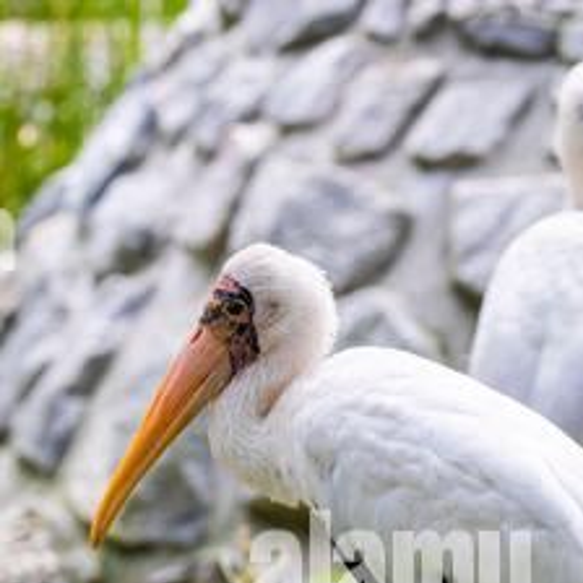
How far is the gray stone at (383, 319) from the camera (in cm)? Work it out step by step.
Opposite edges: (338, 328), (437, 341)
Actual span ~ 37.1 cm
Span in the image = sqrt((437 - 338)**2 + (341 - 328)**2) = 100 px
Focal length ~ 4590 px
Distance = focal length * actual span / span in the image = 4590 * 37.1 / 100 = 1702.9 cm
